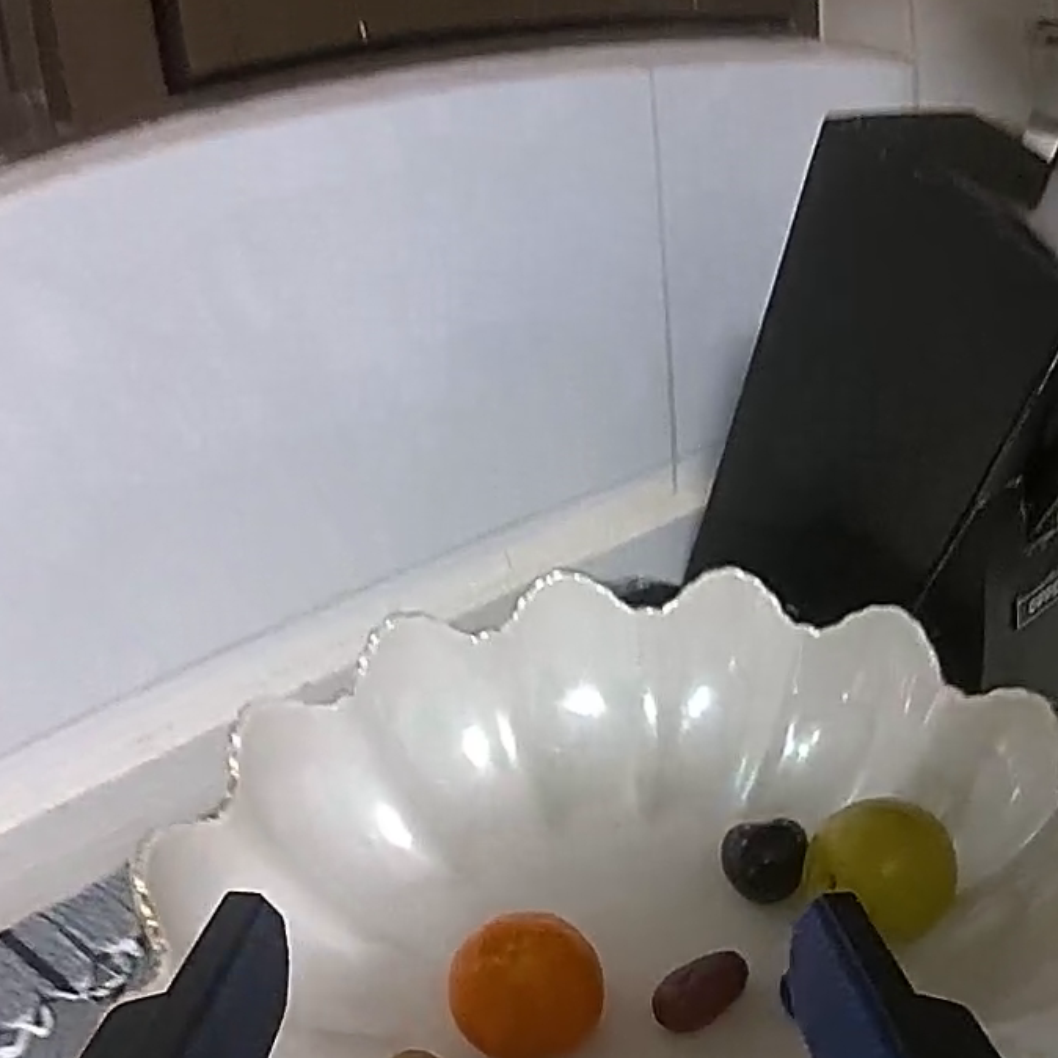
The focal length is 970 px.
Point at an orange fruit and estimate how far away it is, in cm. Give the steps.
Position in the image: (528, 978)
Endpoints: (449, 989), (603, 989)
Apparent size = 603 - 449 = 154 px
Real size ~ 4.3 cm
Distance = focal length * real size / apparent size = 970 * 4.3 / 154 = 27.1 cm
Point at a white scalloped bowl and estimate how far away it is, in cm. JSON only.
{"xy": [570, 758], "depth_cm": 34.8}
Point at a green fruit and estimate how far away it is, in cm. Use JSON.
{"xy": [884, 851], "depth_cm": 26.4}
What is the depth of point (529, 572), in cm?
41.2
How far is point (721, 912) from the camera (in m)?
0.303
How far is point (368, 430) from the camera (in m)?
0.352
